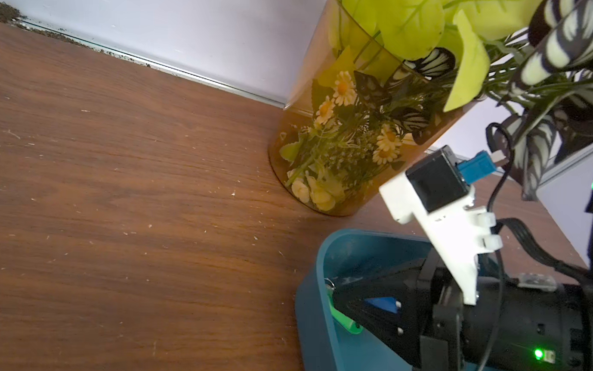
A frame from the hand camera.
Distance (the surface at [96, 5], the surface at [154, 114]) = 14.0 cm
lens-to-surface at [4, 186] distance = 20.2 cm
closest to lens, the surface at [154, 114] or the surface at [85, 188] = the surface at [85, 188]
foreground pick, the surface at [96, 5] vs the surface at [307, 87] = the surface at [307, 87]
the surface at [147, 266] depth estimate = 21.8 cm
d(the surface at [307, 87], the surface at [85, 188]) = 21.7 cm
